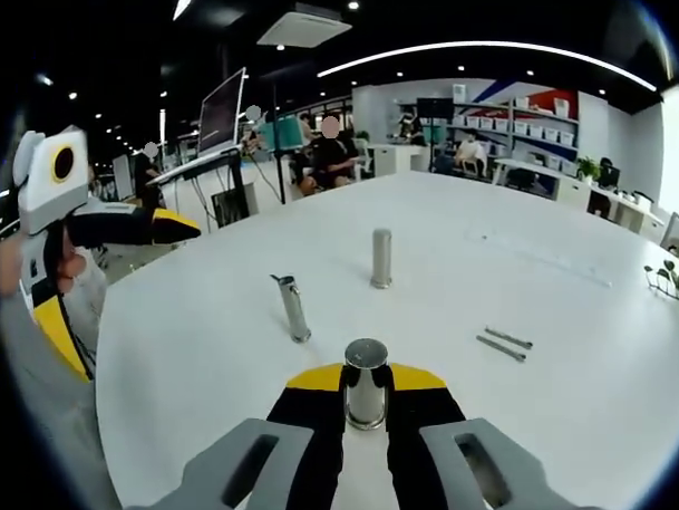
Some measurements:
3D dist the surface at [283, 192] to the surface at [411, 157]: 254.0 centimeters
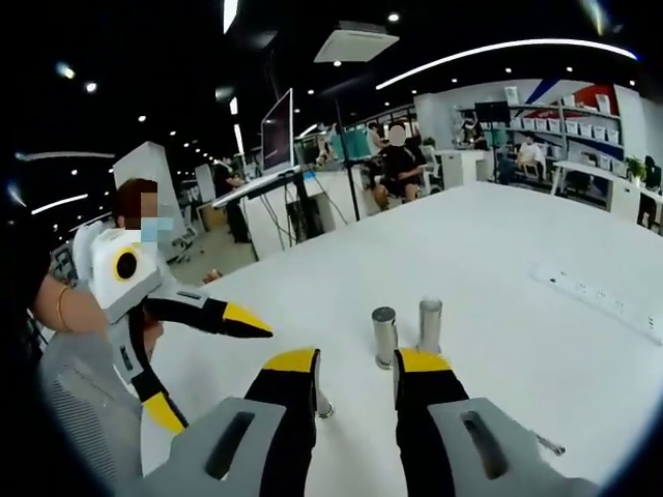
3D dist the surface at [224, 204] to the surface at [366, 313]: 44.2 centimeters
